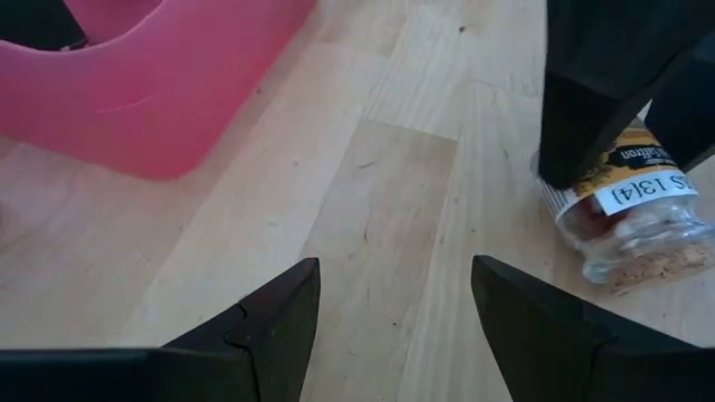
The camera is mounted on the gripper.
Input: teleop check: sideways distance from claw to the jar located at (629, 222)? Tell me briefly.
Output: About 0.075 m right.
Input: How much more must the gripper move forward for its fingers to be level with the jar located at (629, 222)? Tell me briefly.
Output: 0.008 m or so.
